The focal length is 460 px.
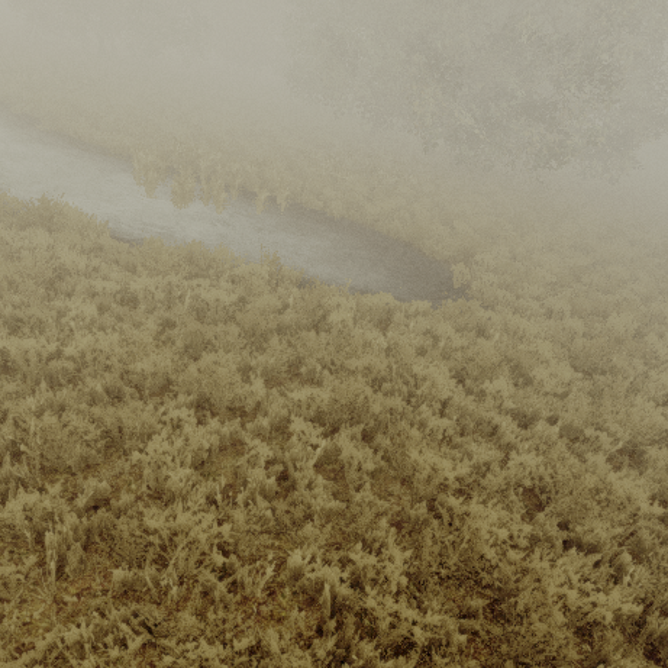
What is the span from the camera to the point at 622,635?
4282 mm

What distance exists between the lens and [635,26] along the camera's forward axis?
1914 cm

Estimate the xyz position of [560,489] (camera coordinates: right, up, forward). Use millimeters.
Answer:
(2530, -1749, 5195)

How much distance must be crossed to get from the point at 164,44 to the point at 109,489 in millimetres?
34552

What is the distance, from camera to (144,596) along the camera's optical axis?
3597 mm

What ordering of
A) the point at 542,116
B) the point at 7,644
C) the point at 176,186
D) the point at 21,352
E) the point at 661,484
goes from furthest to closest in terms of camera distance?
the point at 542,116 > the point at 176,186 > the point at 661,484 > the point at 21,352 > the point at 7,644

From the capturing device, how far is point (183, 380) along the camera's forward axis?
5.51 m

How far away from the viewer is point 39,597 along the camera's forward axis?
325 centimetres

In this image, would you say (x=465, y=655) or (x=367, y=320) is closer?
(x=465, y=655)

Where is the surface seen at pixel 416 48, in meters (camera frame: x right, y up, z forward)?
(3.50, 12.13, 20.40)

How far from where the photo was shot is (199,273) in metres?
8.11

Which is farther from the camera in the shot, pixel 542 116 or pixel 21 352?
pixel 542 116

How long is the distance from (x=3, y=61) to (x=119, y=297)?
67.9ft

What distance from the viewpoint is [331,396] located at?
5692 mm

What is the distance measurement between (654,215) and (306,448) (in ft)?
95.7

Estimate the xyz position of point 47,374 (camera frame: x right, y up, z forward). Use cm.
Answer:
(-331, -48, 525)

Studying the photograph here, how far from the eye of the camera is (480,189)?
65.4 feet

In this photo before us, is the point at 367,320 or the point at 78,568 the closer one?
the point at 78,568

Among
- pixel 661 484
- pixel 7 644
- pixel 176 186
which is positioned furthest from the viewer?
pixel 176 186

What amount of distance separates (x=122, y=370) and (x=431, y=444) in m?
3.68
